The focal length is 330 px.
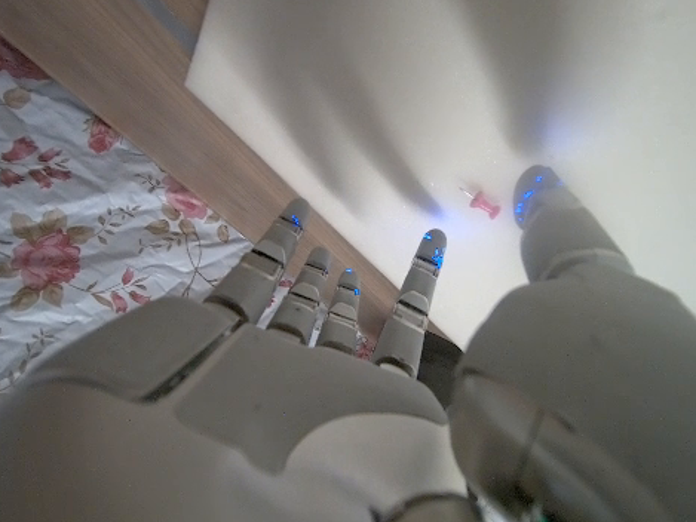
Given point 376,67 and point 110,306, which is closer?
point 376,67

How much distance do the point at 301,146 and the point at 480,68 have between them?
11.5 cm

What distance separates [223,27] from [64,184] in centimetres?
32.8

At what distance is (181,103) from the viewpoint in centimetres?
27.2

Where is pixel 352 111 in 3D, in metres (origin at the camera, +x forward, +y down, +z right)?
(0.165, -0.068, 0.003)

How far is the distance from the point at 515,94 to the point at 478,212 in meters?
0.06

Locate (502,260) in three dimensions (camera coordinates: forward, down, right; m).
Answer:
(0.193, 0.000, 0.092)

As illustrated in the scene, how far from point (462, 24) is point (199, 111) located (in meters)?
0.22

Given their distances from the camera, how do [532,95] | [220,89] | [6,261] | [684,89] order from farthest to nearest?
[6,261], [220,89], [532,95], [684,89]

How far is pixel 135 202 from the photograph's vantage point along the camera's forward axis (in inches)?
16.24

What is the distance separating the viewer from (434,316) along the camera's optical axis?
303mm

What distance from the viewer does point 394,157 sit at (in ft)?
0.57

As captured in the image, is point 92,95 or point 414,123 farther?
point 92,95

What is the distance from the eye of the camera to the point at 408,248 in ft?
0.77

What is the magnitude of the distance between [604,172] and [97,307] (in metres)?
0.47

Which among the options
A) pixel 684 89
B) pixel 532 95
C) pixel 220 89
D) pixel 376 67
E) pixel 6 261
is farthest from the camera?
pixel 6 261

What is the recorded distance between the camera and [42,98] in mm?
376

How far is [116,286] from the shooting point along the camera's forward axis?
398 mm

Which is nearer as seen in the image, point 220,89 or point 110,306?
point 220,89

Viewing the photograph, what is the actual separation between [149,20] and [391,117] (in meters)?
0.17

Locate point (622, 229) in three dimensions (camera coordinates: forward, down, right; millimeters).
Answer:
(138, -13, 119)

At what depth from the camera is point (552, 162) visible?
13.2cm

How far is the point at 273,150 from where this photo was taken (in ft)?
0.73
